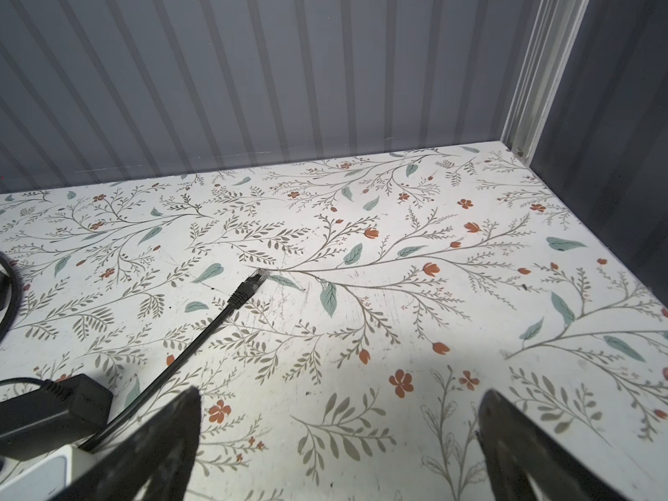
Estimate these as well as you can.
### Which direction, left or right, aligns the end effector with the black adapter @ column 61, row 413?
left

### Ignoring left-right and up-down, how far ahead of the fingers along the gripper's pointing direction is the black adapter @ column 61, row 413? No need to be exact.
53 mm

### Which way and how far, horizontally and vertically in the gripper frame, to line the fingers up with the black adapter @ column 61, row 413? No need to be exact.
174 mm left, 81 mm down

